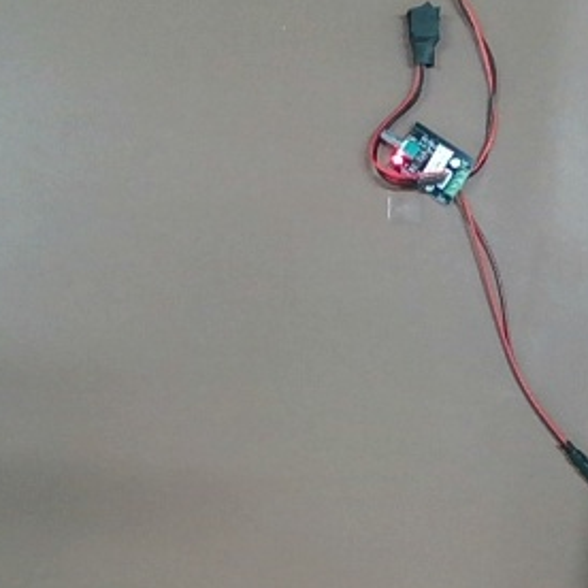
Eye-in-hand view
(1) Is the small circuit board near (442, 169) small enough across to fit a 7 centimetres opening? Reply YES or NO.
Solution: YES
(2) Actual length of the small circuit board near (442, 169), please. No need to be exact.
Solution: Approx. 5 centimetres
